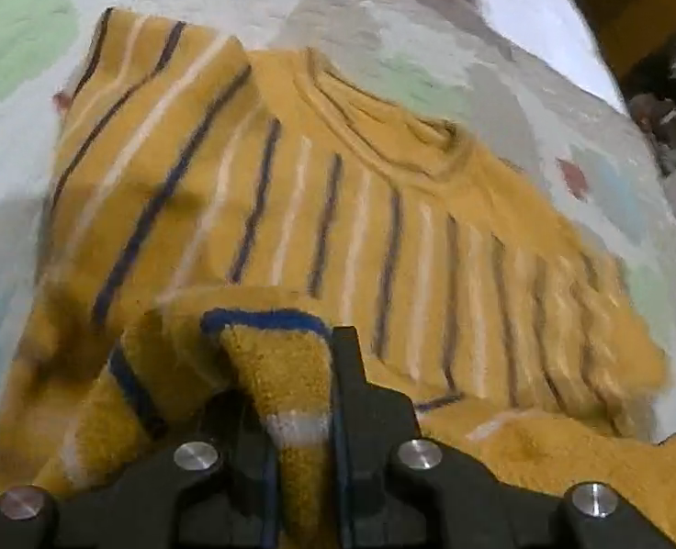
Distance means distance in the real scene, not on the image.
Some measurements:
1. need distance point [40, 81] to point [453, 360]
10.1 inches
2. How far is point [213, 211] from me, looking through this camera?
8.8 inches
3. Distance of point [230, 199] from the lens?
9.3 inches
